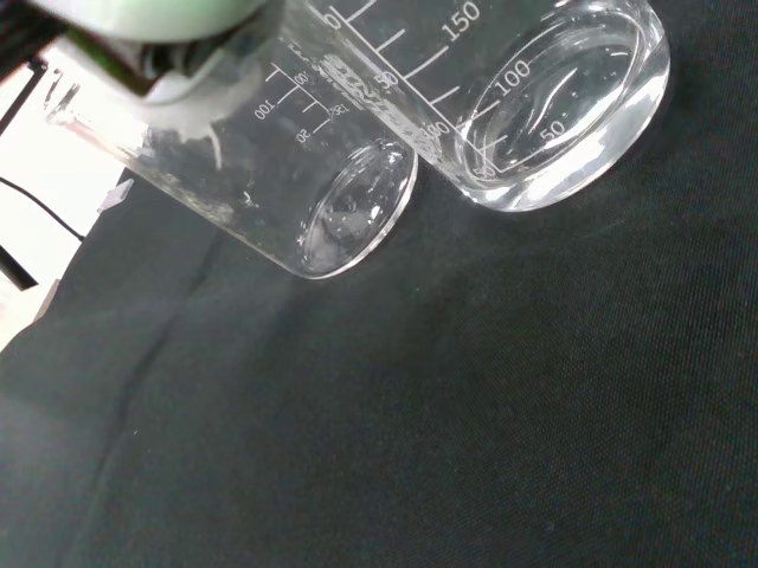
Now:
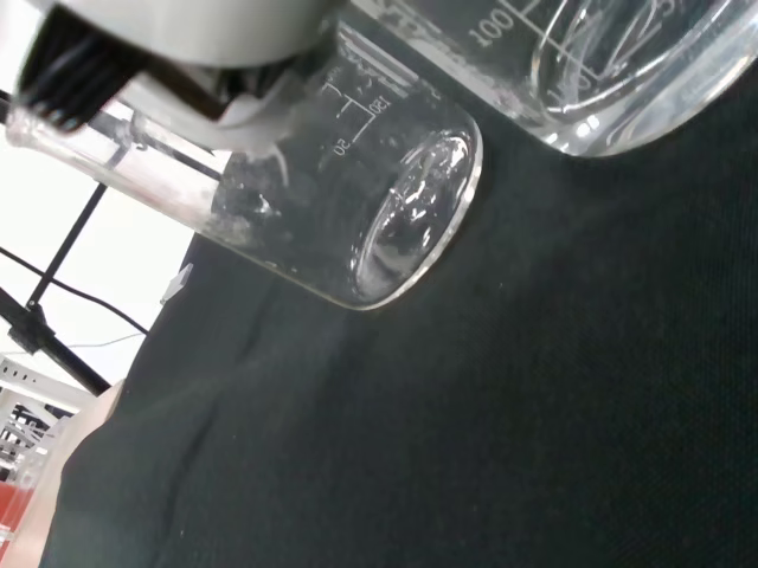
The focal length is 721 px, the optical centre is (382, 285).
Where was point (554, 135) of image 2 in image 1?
[470, 191]
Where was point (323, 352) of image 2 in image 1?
[271, 304]
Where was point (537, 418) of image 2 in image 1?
[429, 390]
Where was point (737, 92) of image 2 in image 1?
[586, 194]
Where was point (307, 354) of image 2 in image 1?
[256, 303]
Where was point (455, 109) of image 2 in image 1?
hidden
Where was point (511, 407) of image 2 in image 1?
[413, 379]
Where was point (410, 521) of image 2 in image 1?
[335, 446]
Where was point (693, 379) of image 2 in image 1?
[524, 383]
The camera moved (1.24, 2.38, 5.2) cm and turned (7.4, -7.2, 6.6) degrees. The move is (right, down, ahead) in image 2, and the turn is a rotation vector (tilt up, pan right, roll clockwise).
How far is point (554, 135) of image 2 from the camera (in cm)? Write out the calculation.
In image 1: (470, 191)
Lens distortion: small
With the camera's turn undone = (470, 191) rotated by (-7.4, 7.2, -6.6) degrees = (556, 269)
Parallax in y = 269 − 135 = 134 px
Pixels from centre = 269 − 285 = -16 px
Depth = (focal length × move down − pixels from centre × move ahead) / parallax = (721 × 2.38 − (-16) × 5.2) / 134 = (1715.98 − (-83.2)) / 134 = 1799.18 / 134 = 13.4 cm
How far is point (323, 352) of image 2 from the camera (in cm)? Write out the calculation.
In image 1: (271, 304)
Lens distortion: small
With the camera's turn undone = (271, 304) rotated by (-7.4, 7.2, -6.6) degrees = (370, 405)
Parallax in y = 405 − 352 = 53 px
Pixels from centre = 405 − 285 = 120 px
Depth = (focal length × move down − pixels from centre × move ahead) / parallax = (721 × 2.38 − 120 × 5.2) / 53 = (1715.98 − 624) / 53 = 1091.98 / 53 = 20.6 cm
